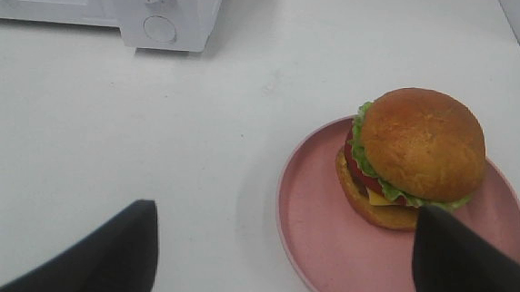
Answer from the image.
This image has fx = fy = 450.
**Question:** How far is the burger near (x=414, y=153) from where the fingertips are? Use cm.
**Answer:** 23.5

